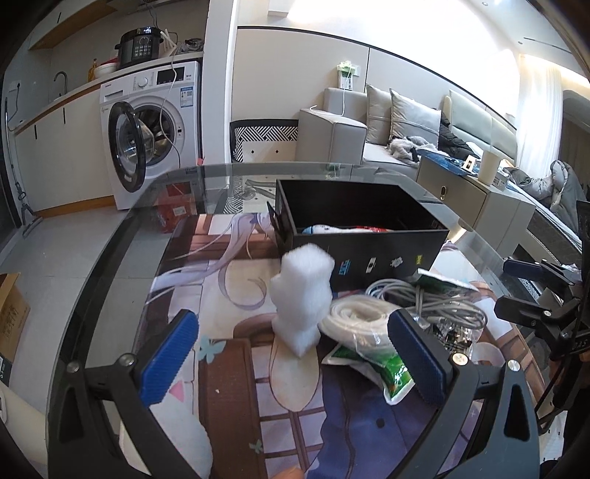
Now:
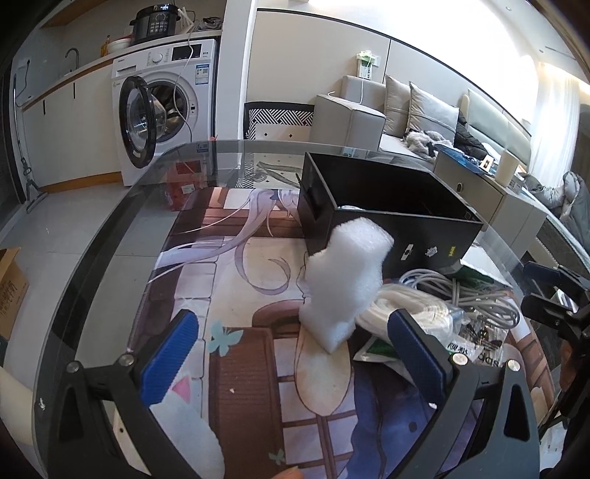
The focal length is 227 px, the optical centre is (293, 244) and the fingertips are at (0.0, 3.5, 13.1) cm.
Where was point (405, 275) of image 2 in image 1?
[372, 286]
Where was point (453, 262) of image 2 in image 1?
[414, 271]
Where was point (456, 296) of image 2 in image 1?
[419, 302]
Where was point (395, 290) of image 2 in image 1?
[358, 301]
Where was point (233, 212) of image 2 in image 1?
[216, 237]
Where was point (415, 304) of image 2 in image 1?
[375, 312]
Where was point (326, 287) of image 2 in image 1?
[285, 303]
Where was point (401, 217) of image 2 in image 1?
[361, 234]
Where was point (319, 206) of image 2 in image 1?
[286, 231]
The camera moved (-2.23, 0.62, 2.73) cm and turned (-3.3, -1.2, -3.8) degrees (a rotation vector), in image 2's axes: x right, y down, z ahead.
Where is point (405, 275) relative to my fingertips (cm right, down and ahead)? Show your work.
Match in image 1: (372, 286)
Lens distortion: too large to triangulate
Estimated depth ≈ 19.2 cm
Right of the camera ≈ 10.4 cm
Down from the camera ≈ 2.8 cm
From the fingertips = (right, down, depth) − fingertips = (10.4, 2.8, 19.2) − (0.0, 3.5, 13.1) = (10.4, -0.7, 6.1) cm
Between the fingers? no
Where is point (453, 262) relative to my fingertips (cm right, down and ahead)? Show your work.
Match in image 1: (414, 271)
Lens distortion: too large to triangulate
Estimated depth ≈ 20.9 cm
Right of the camera ≈ 18.1 cm
Down from the camera ≈ 2.0 cm
From the fingertips = (right, down, depth) − fingertips = (18.1, 2.0, 20.9) − (0.0, 3.5, 13.1) = (18.1, -1.5, 7.8) cm
Between the fingers? no
